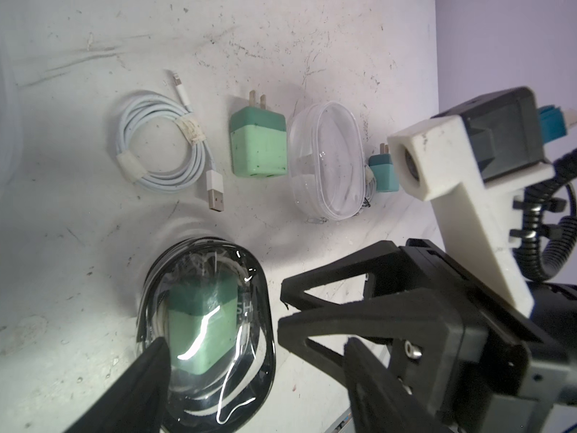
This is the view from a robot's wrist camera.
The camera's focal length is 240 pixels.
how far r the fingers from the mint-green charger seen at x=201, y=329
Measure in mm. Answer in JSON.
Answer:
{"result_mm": 47}
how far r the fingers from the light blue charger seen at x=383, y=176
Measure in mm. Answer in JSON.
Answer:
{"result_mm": 296}
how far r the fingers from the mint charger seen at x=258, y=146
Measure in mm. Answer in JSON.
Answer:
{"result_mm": 127}
